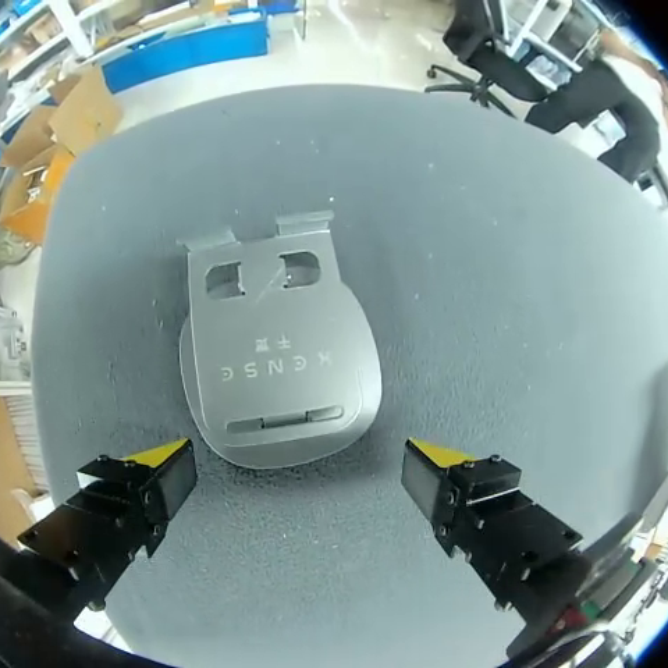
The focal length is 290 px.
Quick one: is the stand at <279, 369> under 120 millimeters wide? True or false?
True.

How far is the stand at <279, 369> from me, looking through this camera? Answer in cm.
10.5 centimeters.

